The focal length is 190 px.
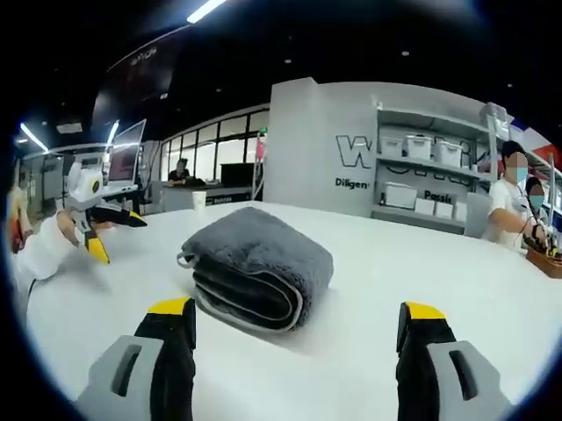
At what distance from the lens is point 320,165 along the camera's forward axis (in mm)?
2659

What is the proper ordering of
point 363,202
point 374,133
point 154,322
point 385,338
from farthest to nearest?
point 363,202, point 374,133, point 385,338, point 154,322

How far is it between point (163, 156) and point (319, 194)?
6.19m

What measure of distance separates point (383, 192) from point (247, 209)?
2176mm

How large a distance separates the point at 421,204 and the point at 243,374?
221.6cm

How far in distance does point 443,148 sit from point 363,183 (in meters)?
1.25

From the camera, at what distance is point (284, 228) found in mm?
266

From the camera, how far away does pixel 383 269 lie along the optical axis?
0.35 metres

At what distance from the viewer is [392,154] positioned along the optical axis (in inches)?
70.91

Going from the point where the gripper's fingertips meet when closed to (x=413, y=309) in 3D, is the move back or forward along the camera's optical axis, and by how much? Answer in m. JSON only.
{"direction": "back", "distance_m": 0.049}

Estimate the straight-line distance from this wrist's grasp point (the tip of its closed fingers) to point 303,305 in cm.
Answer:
3.5

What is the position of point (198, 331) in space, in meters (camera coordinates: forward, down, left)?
(0.162, 0.127, 0.105)

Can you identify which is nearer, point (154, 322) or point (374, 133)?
point (154, 322)

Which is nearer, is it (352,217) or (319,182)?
(352,217)

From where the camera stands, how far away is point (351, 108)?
229.7 cm

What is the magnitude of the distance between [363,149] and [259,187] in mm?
1690

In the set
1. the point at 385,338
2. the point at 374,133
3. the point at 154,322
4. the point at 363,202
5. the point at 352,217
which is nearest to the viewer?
the point at 154,322

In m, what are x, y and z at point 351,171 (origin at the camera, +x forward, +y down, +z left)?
(2.485, -0.676, -0.853)

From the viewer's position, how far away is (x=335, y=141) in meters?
2.51

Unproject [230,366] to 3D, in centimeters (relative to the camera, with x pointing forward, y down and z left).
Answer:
(12.6, 13.8, 5.7)

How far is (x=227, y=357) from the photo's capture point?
136mm

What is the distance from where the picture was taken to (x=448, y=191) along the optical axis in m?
1.85

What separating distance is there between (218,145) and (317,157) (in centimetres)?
298.2

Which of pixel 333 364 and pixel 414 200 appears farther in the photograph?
pixel 414 200

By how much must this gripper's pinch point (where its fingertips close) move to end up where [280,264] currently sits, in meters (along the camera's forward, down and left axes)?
(0.036, -0.015, 0.021)

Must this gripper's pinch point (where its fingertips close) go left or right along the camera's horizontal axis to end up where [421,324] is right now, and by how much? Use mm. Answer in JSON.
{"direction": "right", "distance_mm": 54}

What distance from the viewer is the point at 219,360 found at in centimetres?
13.0
